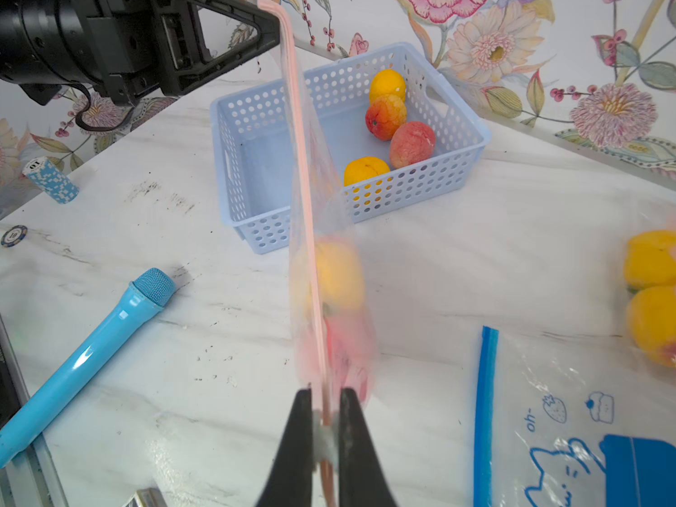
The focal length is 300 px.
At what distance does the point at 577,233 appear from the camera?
0.389 m

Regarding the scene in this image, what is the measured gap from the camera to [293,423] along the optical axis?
0.080 metres

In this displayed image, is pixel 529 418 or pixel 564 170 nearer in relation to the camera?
pixel 529 418

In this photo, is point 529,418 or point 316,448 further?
point 529,418

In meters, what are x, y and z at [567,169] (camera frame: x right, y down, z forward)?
(0.320, -0.112, 0.438)

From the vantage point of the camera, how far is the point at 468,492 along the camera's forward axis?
28.1 centimetres

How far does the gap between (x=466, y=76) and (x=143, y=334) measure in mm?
631

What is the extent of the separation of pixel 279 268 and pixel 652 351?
0.384 m

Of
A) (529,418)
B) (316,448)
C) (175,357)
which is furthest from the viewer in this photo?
(175,357)

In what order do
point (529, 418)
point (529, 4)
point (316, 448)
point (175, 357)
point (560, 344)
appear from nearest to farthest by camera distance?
1. point (316, 448)
2. point (529, 418)
3. point (560, 344)
4. point (175, 357)
5. point (529, 4)

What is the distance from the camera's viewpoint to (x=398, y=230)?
0.415m

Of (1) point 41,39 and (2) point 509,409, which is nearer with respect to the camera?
(1) point 41,39

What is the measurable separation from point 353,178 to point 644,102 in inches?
15.70

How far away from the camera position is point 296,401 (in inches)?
3.49

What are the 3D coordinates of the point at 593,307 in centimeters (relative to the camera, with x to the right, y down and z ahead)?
(27.4, 5.3, 34.6)

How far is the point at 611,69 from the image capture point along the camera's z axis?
0.415 m

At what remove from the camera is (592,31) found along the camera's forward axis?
40.1 cm

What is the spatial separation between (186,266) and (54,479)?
9.53 inches

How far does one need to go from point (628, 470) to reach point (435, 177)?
299 mm

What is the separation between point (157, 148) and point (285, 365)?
463 mm

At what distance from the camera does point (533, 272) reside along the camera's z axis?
371 mm

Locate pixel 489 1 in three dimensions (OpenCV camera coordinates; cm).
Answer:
(22.3, -34.9, 44.4)

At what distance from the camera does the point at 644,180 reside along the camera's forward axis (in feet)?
1.374
